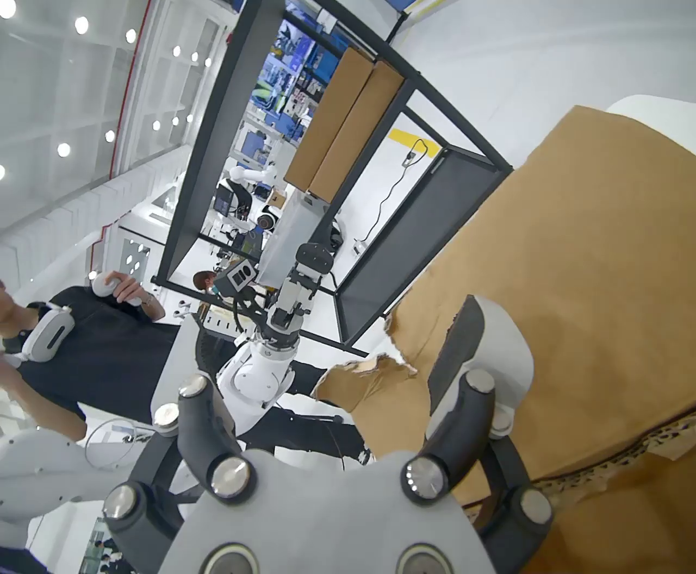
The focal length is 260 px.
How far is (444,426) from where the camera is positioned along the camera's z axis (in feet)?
0.23

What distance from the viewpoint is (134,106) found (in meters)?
3.80

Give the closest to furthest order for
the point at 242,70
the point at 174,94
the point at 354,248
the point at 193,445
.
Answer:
the point at 193,445 < the point at 242,70 < the point at 354,248 < the point at 174,94

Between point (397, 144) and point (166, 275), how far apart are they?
6.529 ft

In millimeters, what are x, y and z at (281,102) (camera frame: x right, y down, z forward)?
(-831, -2399, 3328)

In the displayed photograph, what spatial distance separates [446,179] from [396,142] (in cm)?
147.9

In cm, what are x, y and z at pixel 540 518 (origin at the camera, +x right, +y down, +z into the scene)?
(4.8, 5.7, 6.0)

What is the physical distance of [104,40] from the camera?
298.0 cm

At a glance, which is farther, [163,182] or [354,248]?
[163,182]

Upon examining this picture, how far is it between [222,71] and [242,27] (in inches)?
3.41

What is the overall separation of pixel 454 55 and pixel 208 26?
443.4 cm

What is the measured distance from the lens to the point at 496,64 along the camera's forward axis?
4.889ft

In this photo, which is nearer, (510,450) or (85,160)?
(510,450)

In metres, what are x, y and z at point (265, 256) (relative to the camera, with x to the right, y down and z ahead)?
(-0.242, -0.087, 0.796)

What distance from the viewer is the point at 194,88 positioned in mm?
4515

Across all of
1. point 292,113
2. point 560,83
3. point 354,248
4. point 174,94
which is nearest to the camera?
point 560,83

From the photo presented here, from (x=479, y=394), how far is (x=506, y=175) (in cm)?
79.4

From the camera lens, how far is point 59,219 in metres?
3.16

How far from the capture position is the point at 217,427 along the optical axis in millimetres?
70

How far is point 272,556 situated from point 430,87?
699 millimetres

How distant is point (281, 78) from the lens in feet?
10.35

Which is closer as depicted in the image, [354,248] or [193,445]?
[193,445]

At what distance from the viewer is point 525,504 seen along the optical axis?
0.206 ft
